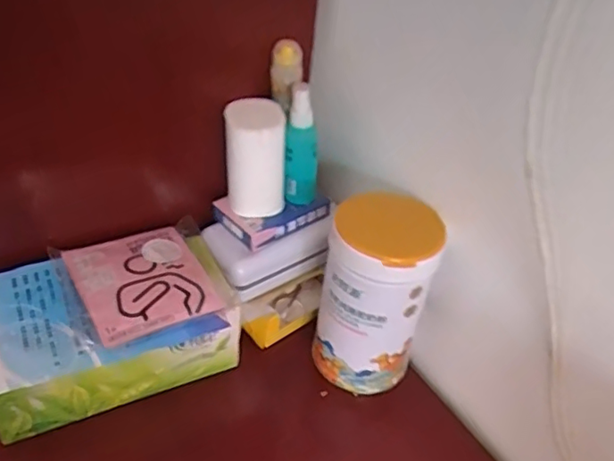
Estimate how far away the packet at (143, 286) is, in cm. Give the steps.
Edges: (82, 303), (201, 262)
Physical size ≈ 12.2 cm
Apparent size = √((201 - 82)² + (303 - 262)²) = 126 px
Focal length ≈ 600 px
Distance = focal length × physical size / apparent size = 600 × 12.2 / 126 = 58.1 cm
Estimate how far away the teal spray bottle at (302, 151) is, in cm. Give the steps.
Edges: (302, 82), (300, 205)
Physical size ≈ 12.9 cm
Apparent size = √((302 - 300)² + (205 - 82)²) = 123 px
Distance = focal length × physical size / apparent size = 600 × 12.9 / 123 = 62.9 cm
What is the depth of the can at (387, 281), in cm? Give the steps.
Edges: (397, 193), (351, 392)
Physical size ≈ 20.4 cm
Apparent size = √((397 - 351)² + (392 - 193)²) = 204 px
Distance = focal length × physical size / apparent size = 600 × 20.4 / 204 = 60.0 cm
